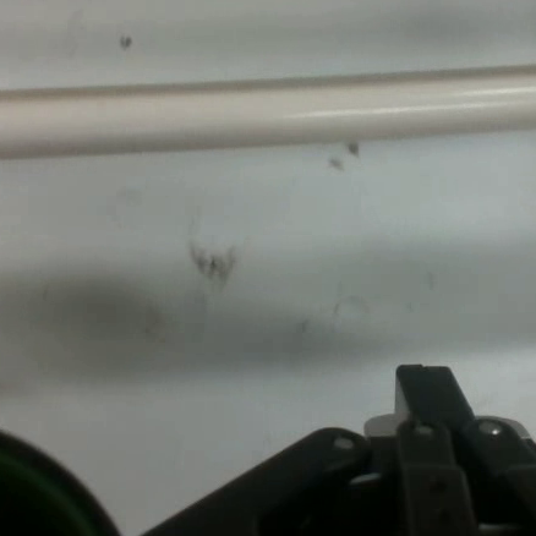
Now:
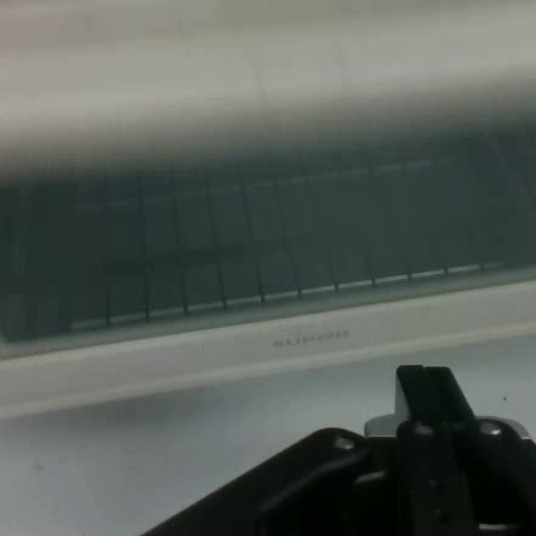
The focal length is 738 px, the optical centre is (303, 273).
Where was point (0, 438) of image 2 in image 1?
out of view
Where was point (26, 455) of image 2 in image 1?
out of view
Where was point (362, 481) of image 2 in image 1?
moved
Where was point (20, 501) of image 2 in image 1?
out of view
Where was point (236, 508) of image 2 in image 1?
on the gripper
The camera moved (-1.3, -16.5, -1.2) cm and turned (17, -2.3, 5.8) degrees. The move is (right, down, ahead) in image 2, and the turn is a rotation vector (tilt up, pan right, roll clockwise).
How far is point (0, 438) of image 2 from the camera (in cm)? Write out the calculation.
Same point in image 1: out of view, so can't triangulate
Estimated depth ≈ 45.1 cm
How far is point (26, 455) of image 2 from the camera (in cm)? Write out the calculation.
Same point in image 1: out of view, so can't triangulate
Estimated depth ≈ 43.8 cm
